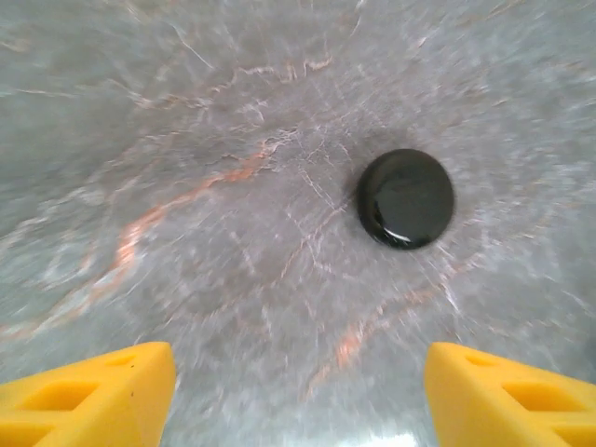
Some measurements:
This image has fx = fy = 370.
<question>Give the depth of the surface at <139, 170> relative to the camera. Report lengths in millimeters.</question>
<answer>~163 mm</answer>
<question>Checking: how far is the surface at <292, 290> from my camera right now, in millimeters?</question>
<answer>~175 mm</answer>
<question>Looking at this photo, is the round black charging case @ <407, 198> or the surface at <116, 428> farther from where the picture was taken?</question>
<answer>The round black charging case @ <407, 198></answer>
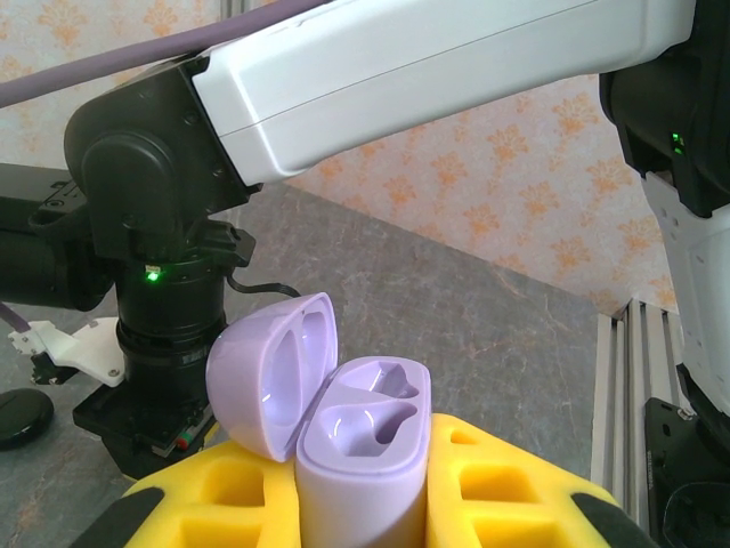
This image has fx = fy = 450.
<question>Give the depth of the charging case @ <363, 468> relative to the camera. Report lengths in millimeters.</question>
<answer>~62 mm</answer>
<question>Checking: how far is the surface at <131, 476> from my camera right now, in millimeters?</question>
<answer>~298 mm</answer>
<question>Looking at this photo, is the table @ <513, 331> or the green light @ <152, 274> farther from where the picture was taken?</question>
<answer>The table</answer>
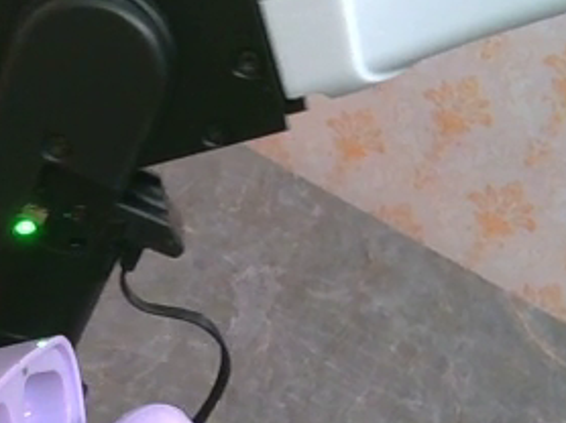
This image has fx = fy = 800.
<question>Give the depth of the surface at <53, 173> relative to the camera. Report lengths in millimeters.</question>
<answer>~175 mm</answer>
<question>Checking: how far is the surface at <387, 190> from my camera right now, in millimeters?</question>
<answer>~768 mm</answer>
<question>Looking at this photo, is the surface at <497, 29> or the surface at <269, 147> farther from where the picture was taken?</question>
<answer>The surface at <269, 147></answer>
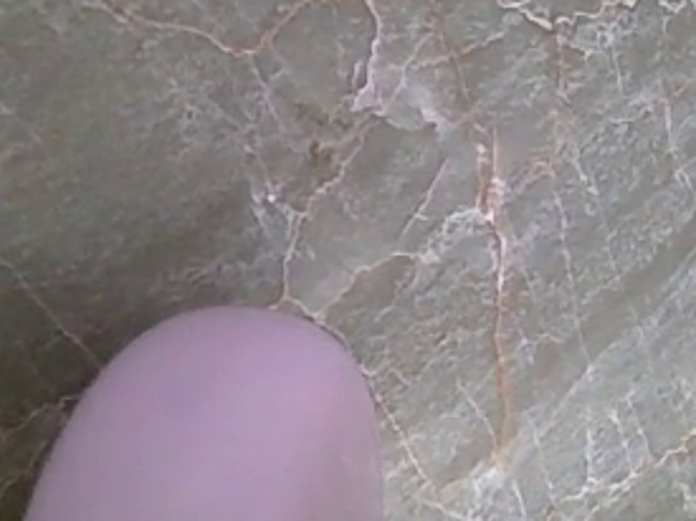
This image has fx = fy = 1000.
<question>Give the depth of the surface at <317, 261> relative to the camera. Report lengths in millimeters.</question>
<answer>~111 mm</answer>
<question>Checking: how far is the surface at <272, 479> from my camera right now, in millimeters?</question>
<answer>~69 mm</answer>
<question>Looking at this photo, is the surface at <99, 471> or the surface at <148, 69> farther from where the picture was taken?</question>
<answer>The surface at <148, 69></answer>
